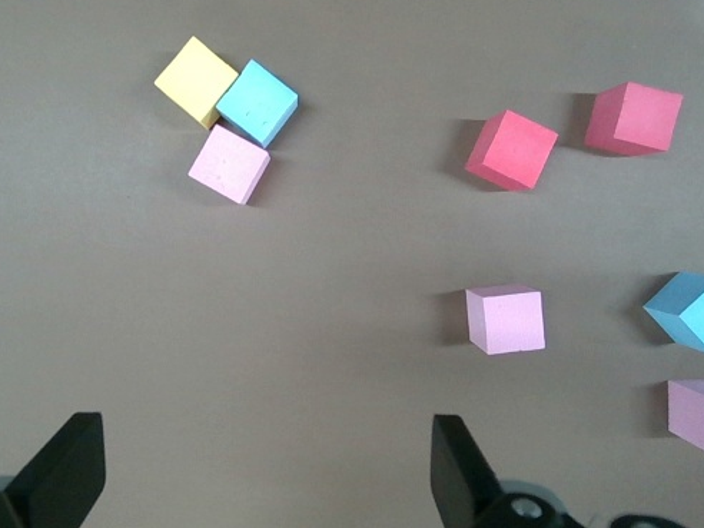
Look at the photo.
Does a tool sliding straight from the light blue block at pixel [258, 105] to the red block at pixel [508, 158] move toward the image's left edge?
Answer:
No.
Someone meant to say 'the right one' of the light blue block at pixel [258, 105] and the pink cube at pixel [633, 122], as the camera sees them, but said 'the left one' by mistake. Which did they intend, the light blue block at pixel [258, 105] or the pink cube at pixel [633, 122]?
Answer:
The pink cube.
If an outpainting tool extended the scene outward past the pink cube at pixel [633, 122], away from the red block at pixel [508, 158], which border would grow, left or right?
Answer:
Right.
